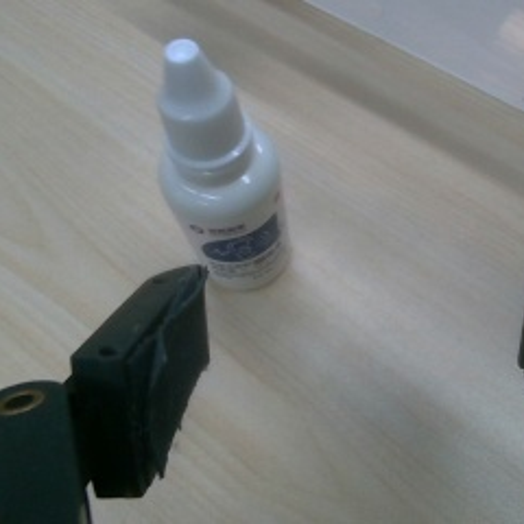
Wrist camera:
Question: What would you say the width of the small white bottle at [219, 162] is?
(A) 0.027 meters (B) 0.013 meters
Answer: (A) 0.027 meters

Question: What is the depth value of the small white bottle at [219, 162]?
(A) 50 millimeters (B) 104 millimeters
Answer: (B) 104 millimeters

